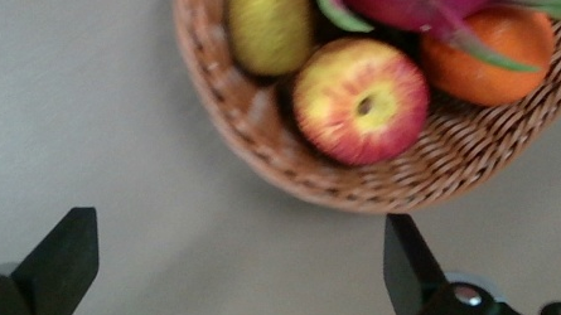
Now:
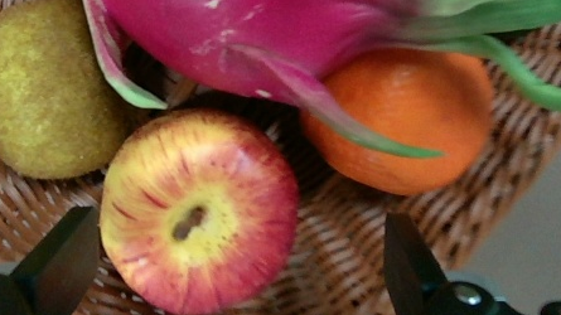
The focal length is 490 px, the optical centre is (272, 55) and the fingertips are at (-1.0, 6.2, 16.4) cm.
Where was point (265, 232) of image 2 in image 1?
[413, 115]
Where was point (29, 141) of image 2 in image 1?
[269, 46]
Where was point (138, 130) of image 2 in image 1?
[322, 48]
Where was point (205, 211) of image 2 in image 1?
[371, 100]
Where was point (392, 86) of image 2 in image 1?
[500, 30]
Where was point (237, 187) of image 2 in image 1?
[399, 85]
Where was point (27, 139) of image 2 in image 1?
[268, 44]
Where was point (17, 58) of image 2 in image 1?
out of view
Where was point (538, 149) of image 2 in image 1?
out of view
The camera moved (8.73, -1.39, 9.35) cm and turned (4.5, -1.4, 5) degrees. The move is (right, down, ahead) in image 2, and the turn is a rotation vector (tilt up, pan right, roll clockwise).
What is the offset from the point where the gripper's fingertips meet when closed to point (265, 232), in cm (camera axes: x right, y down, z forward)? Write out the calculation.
Same point in image 1: (413, 115)
Lens distortion: small
Without the rotation = (413, 115) rotated by (-4.5, 1.4, -5) degrees = (434, 142)
Parallax in x = 434 - 265 = 169 px
Pixels from centre = 434 - 272 = 162 px
Depth = (focal length * move right - pixels from centre * move ahead) / parallax = (490 * 8.73 - 162 * 9.35) / 169 = (4277.7 - 1514.7) / 169 = 2763 / 169 = 16.3 cm
Right of the camera = (x - centre x) * depth / focal length = (265 - 272) * 16.3 / 490 = -0.2 cm
Down from the camera = (y - centre y) * depth / focal length = (232 - 55) * 16.3 / 490 = 5.9 cm
From the fingertips = (right, down, depth) - fingertips = (-0.2, 5.9, 16.3) - (-1.0, 6.2, 16.4) = (0.8, -0.3, -0.1) cm
If I closed now, would that point be between the fingertips? yes
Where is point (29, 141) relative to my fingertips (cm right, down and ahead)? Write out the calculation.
Same point in image 1: (269, 46)
Lens distortion: small
Without the rotation = (269, 46) rotated by (-4.5, 1.4, -5) degrees = (282, 84)
Parallax in x = 282 - 29 = 253 px
Pixels from centre = 282 - 272 = 10 px
Depth = (focal length * move right - pixels from centre * move ahead) / parallax = (490 * 8.73 - 10 * 9.35) / 253 = (4277.7 - 93.5) / 253 = 4184.2 / 253 = 16.5 cm
Right of the camera = (x - centre x) * depth / focal length = (29 - 272) * 16.5 / 490 = -8.2 cm
Down from the camera = (y - centre y) * depth / focal length = (141 - 55) * 16.5 / 490 = 2.9 cm
From the fingertips = (right, down, depth) - fingertips = (-8.2, 2.9, 16.5) - (-1.0, 6.2, 16.4) = (-7.2, -3.3, 0.1) cm
If I closed now, would that point be between the fingertips? no
